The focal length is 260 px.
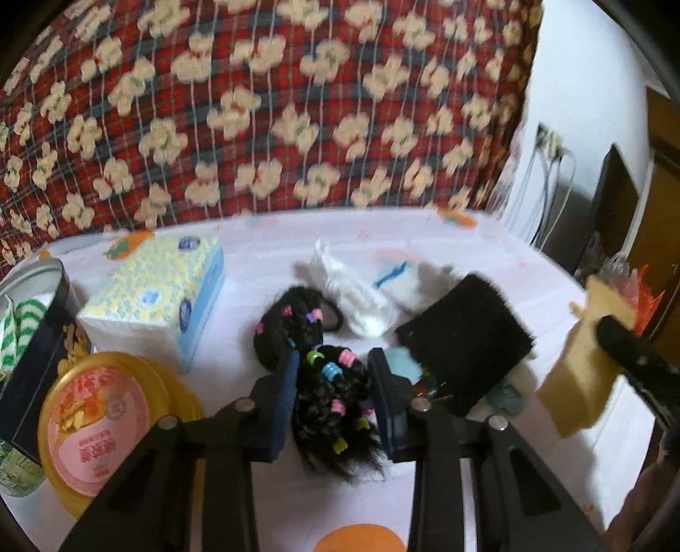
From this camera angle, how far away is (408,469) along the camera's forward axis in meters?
0.125

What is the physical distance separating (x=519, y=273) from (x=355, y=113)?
0.360 m

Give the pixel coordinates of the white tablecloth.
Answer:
(468,488)

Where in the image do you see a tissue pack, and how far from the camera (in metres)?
[157, 293], 0.152 metres

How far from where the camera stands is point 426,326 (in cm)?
18.8

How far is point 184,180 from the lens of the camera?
32.1 cm

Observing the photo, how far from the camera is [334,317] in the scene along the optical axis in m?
0.205

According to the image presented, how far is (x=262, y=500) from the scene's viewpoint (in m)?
0.104

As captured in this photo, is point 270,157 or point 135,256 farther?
point 270,157

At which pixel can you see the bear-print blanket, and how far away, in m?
(264,110), 0.292 m

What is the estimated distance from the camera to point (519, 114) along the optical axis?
1.153ft

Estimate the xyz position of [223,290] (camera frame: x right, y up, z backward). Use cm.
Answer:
(-11.1, 0.0, -24.9)

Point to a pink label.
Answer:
(100, 421)

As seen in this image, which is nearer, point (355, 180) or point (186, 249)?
point (186, 249)

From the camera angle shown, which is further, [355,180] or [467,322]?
[355,180]

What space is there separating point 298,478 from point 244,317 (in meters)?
0.144

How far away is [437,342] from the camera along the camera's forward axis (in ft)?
0.578

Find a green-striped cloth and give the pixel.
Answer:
(19,331)

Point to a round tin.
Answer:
(38, 340)

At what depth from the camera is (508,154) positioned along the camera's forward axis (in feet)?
1.374

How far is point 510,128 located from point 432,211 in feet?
0.938

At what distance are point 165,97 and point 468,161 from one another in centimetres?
56.7

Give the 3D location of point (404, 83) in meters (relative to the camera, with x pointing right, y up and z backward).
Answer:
(0.119, 0.341, -0.314)
